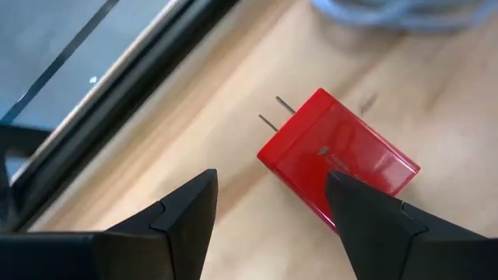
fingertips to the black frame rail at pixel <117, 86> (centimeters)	11.4
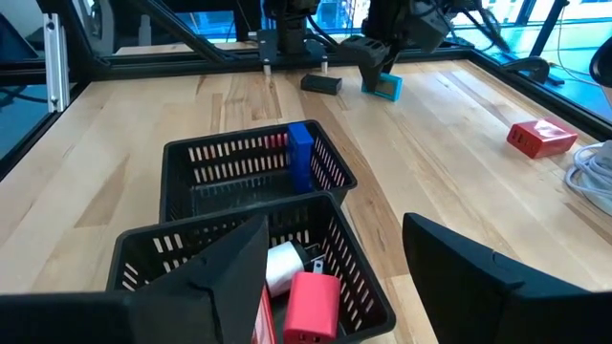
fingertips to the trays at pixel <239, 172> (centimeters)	23.6
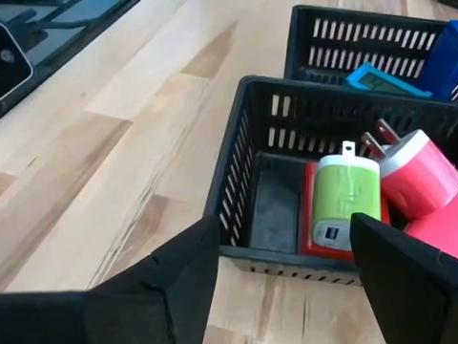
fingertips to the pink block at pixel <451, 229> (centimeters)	8.4
